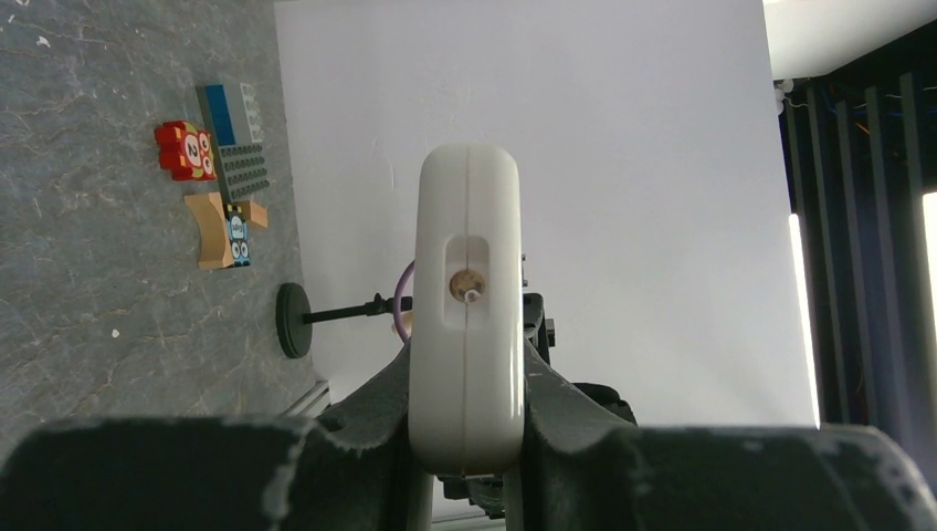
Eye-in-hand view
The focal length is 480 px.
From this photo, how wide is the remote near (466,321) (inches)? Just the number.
0.6
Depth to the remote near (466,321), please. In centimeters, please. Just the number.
6.6
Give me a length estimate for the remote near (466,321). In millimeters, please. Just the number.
49
